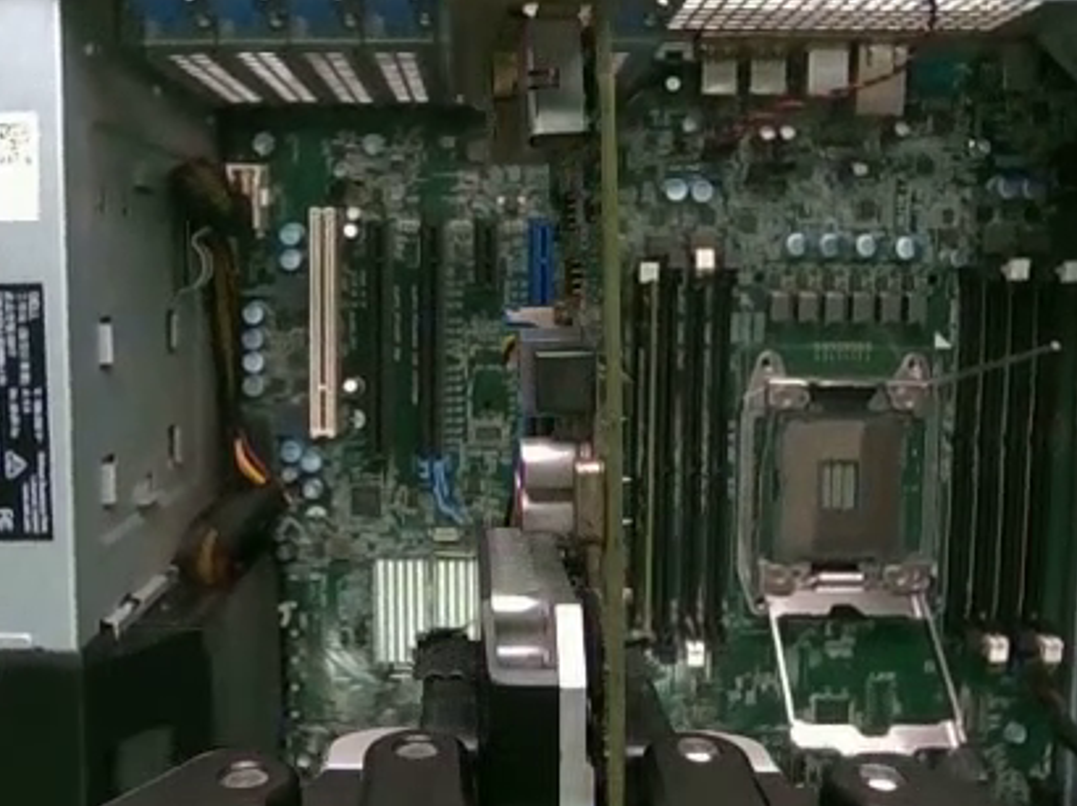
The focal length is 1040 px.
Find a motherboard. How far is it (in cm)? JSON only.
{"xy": [852, 248], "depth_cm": 39.0}
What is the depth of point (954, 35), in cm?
35.2
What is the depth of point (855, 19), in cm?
33.7
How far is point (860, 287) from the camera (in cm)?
39.4
